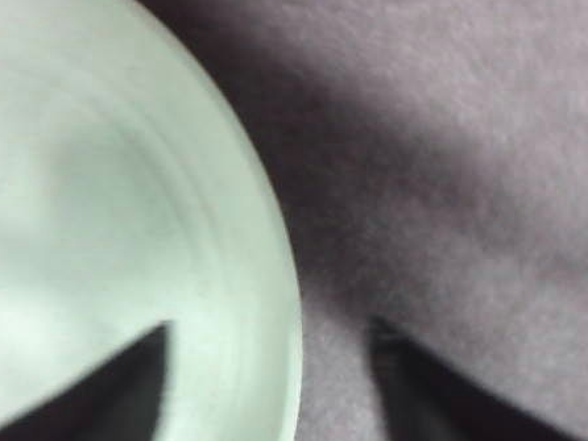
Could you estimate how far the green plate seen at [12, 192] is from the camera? 0.172 m
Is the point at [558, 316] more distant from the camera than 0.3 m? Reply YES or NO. NO
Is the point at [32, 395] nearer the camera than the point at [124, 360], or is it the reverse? The point at [124, 360]
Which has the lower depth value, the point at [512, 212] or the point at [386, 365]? The point at [386, 365]
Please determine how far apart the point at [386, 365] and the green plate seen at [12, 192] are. 0.120 m
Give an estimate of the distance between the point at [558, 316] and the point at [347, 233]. 0.056 m
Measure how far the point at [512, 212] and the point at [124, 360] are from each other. 0.101 m
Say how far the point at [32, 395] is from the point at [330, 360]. 0.089 m
